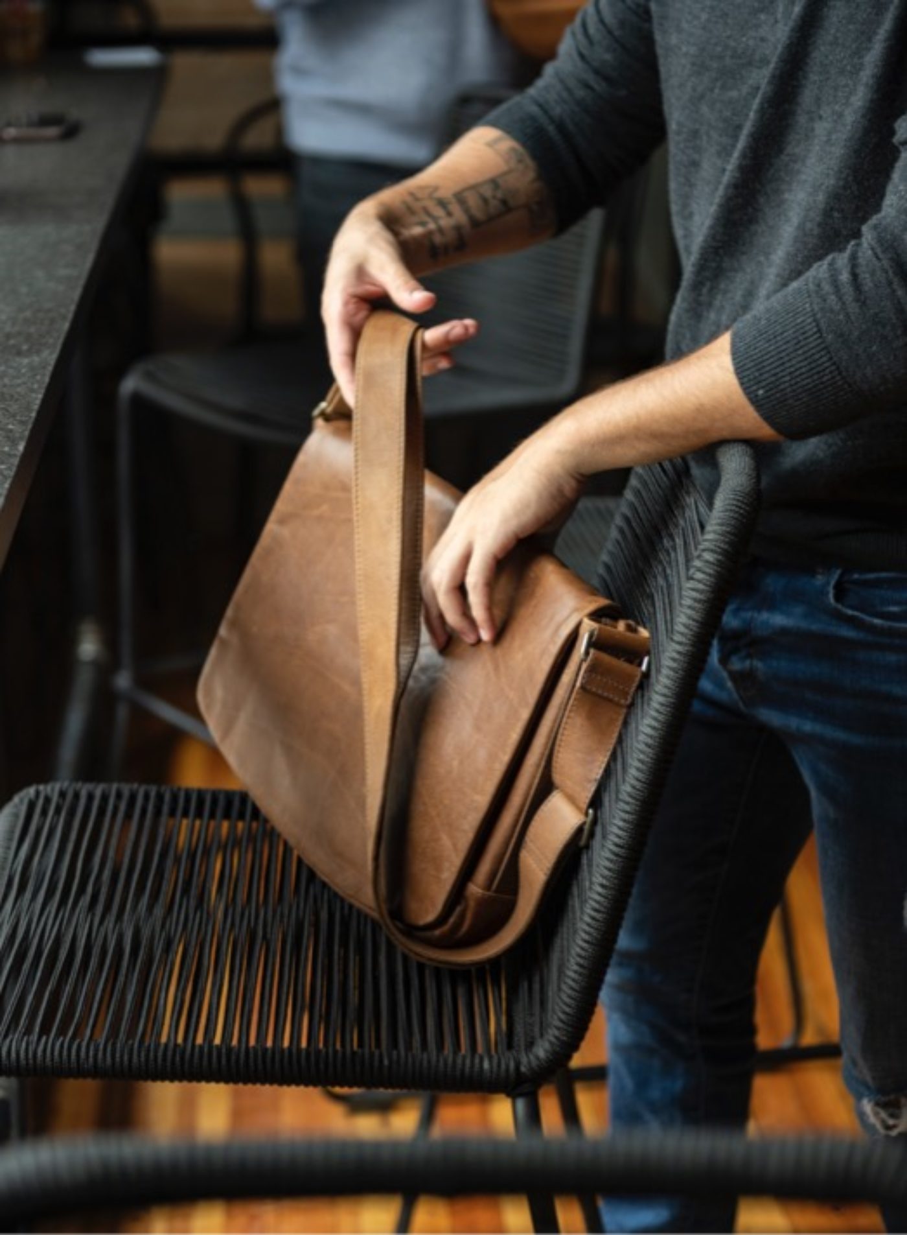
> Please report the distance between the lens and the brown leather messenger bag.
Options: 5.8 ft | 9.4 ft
5.8 ft
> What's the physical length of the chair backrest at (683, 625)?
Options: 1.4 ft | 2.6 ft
1.4 ft
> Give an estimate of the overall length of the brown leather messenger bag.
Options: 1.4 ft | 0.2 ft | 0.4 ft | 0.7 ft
1.4 ft
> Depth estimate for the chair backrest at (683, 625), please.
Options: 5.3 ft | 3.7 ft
5.3 ft
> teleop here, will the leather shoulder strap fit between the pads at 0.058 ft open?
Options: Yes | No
No
